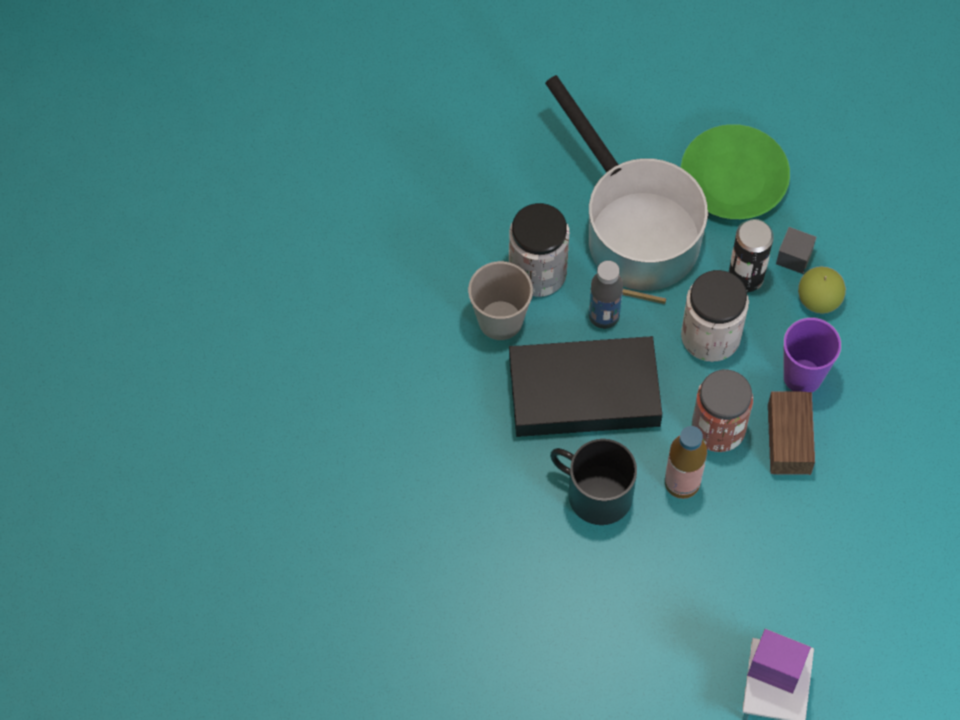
distance the jar located at (714, 315) and the block located at (795, 250)
Give it in metres.
Answer: 0.22 m
Please give distance of the mug located at (599, 480) from pixel (217, 253). Give it in metres.
Answer: 0.67 m
What's the distance to the mug located at (599, 480) from the camera position? Give it in metres.
Answer: 3.08 m
How far is pixel (600, 481) located from pixel (523, 540)? Give it in metres.
Answer: 0.14 m
What depth would a depth sensor at the camera report for the jar located at (714, 315)? Give it in metres.
Answer: 3.04 m
How much is the distance from pixel (723, 395) to pixel (473, 615)? Give it in metres.
Answer: 0.46 m
